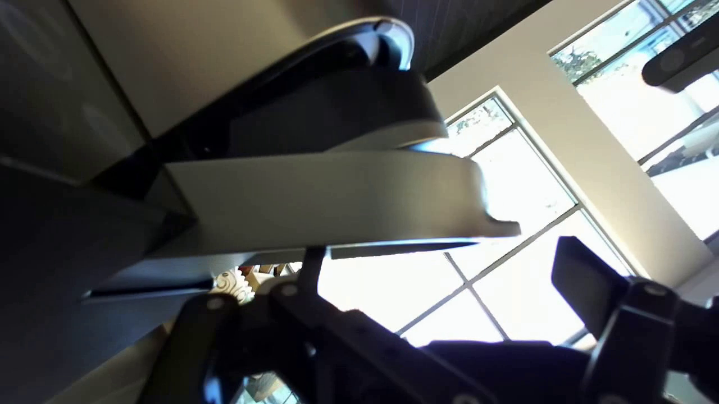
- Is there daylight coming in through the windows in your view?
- Yes, there is.
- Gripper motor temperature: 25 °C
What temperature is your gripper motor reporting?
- My gripper motor is reporting 25 °C.
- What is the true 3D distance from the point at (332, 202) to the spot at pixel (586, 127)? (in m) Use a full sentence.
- The straight-line distance between the point at (332, 202) and the spot at pixel (586, 127) is 3.24 metres.
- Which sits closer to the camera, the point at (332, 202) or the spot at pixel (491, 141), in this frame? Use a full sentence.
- Of the spot at pixel (491, 141) and the point at (332, 202), the one nearer the lens is the point at (332, 202).
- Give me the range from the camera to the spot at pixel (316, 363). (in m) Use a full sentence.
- From where the picture was taken, the spot at pixel (316, 363) is about 0.10 metres away.
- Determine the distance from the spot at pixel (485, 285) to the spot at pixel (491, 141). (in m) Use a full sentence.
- A straight line from the spot at pixel (485, 285) to the spot at pixel (491, 141) would be 1.08 metres long.
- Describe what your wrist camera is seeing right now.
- I see a tilted view of a shiny grey metal bar sticking out from a metallic surface, with dark gripper parts along the bottom and bright paned windows in a pale wall behind.
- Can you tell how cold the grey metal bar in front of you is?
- No, I can't tell from a photo.
